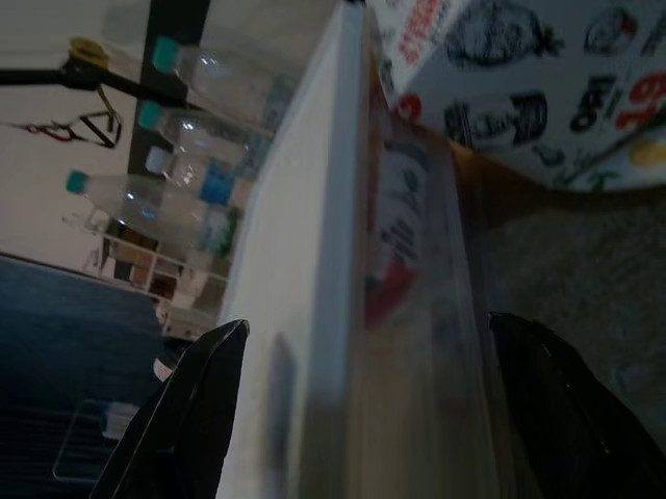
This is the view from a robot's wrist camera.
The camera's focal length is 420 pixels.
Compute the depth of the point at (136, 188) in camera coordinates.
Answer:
0.510m
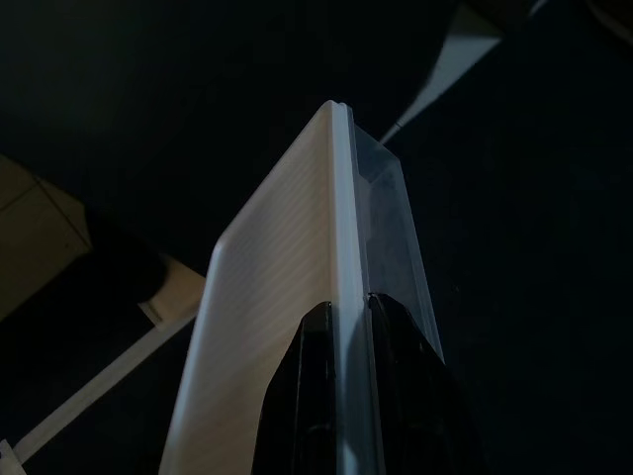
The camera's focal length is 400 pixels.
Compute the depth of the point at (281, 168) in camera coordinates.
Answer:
0.240m
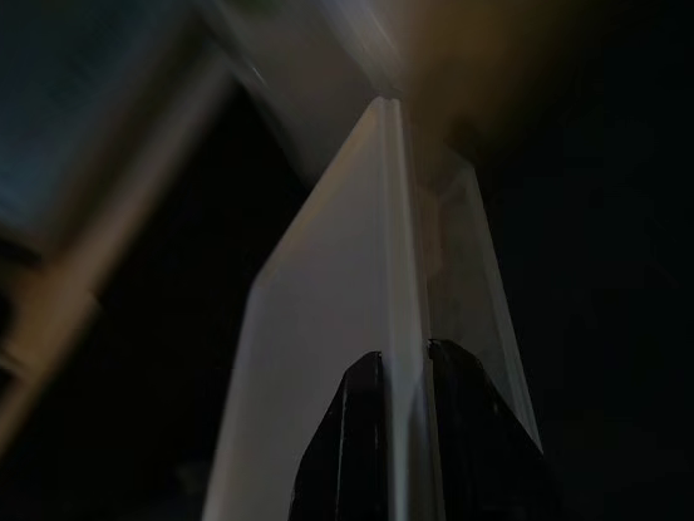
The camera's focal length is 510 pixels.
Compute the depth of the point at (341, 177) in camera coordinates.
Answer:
0.186m
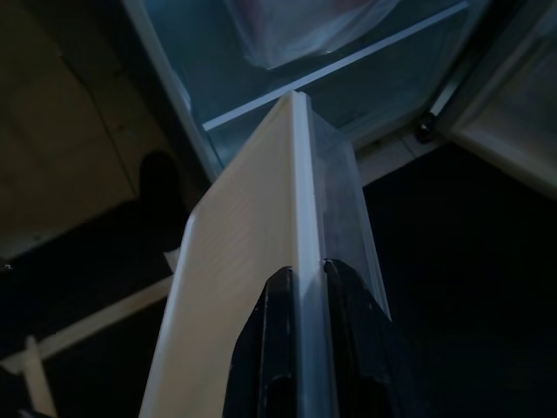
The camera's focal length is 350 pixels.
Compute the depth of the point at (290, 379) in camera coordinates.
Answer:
0.067m
